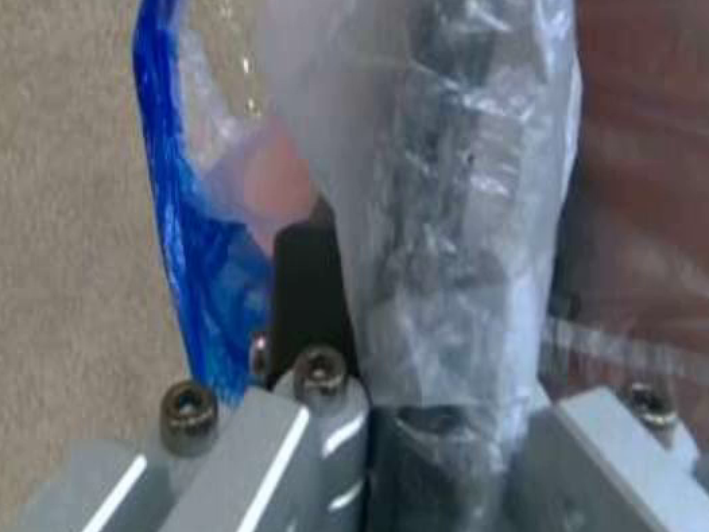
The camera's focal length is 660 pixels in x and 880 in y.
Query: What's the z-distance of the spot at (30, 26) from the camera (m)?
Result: 0.405 m
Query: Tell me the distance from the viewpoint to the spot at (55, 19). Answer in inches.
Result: 16.2 in
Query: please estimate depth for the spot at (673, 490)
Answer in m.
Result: 0.075 m
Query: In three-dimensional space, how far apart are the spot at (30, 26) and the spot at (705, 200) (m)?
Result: 0.388 m
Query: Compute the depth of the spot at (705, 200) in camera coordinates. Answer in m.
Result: 0.204 m
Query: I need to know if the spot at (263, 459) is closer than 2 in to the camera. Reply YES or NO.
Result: NO
